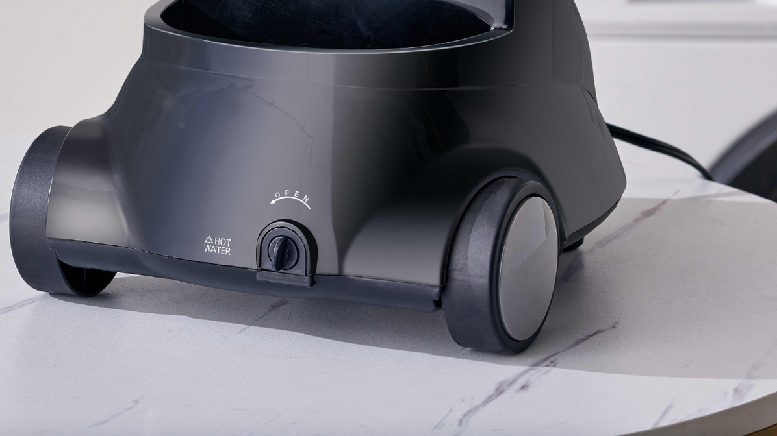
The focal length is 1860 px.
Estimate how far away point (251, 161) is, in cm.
102.5
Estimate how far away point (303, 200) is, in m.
1.02
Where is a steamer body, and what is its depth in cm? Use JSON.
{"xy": [330, 109], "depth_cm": 101.9}
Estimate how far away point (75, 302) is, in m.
1.09
